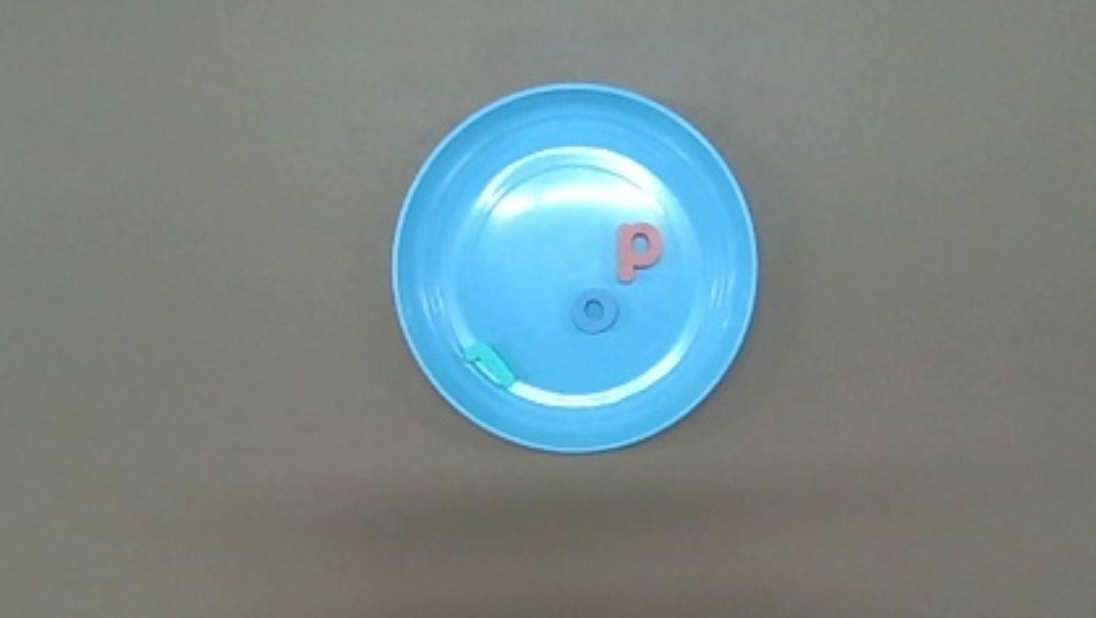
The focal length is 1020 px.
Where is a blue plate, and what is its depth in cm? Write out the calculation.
Pixel: (576, 257)
Endpoints: (446, 397), (703, 139)
Apparent size = √((703 − 446)² + (397 − 139)²) = 364 px
True size ≈ 19.6 cm
Distance = focal length × true size / apparent size = 1020 × 19.6 / 364 = 54.9 cm
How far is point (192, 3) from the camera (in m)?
0.554
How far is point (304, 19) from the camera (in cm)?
55.3
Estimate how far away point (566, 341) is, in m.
0.571
